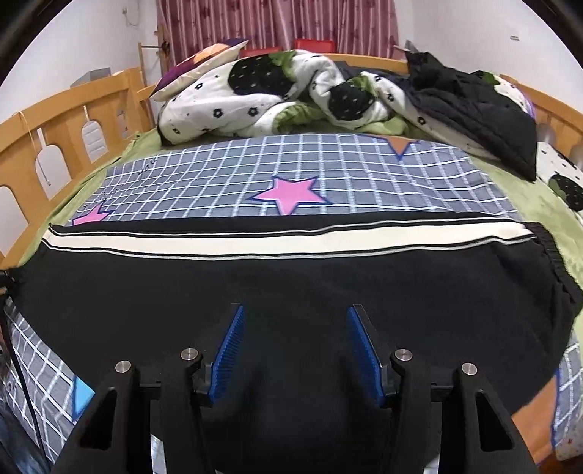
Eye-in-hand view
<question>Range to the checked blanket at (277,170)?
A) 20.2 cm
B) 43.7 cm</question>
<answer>B)</answer>
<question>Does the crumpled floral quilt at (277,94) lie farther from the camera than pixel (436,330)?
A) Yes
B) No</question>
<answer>A)</answer>
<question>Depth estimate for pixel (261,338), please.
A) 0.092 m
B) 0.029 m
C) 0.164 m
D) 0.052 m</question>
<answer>C)</answer>
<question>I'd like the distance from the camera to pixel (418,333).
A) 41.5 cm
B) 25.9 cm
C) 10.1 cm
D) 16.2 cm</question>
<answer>D)</answer>
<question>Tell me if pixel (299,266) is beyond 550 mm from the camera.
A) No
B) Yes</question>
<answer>A)</answer>
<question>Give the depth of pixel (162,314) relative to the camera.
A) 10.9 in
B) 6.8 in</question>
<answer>B)</answer>
